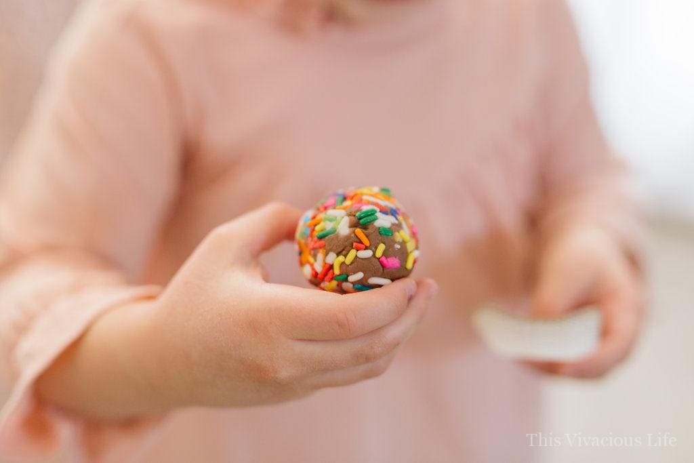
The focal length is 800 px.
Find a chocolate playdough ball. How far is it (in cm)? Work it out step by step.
Position in the image: (356, 240)
Edge pixels: (298, 251), (416, 231)
Apparent size = sqrt((416 - 298)**2 + (251 - 231)**2) = 120 px
Real size ~ 3.9 cm
Depth = focal length * real size / apparent size = 800 * 3.9 / 120 = 26.0 cm
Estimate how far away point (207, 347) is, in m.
0.26
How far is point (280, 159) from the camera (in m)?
0.36
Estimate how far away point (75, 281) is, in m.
0.32
